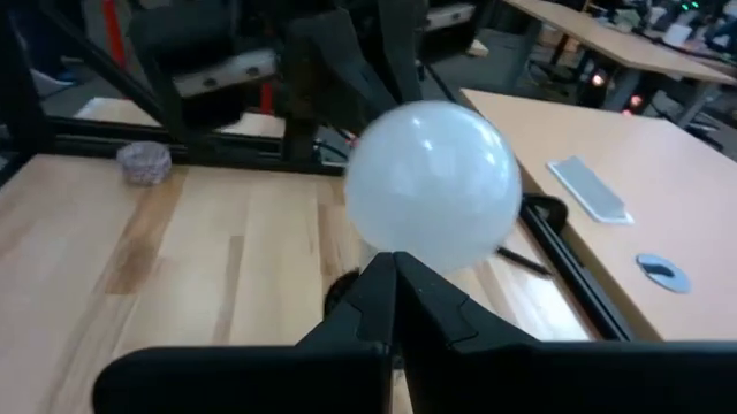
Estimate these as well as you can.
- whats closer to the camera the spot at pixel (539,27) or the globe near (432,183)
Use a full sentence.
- From the camera's viewpoint, the closer of the spot at pixel (539,27) and the globe near (432,183) is the globe near (432,183).
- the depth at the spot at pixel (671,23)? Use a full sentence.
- The distance between the lens and the spot at pixel (671,23) is 264.6 cm.
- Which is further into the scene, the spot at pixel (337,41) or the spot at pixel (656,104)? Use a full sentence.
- Between the spot at pixel (337,41) and the spot at pixel (656,104), the greater distance from the camera belongs to the spot at pixel (656,104).
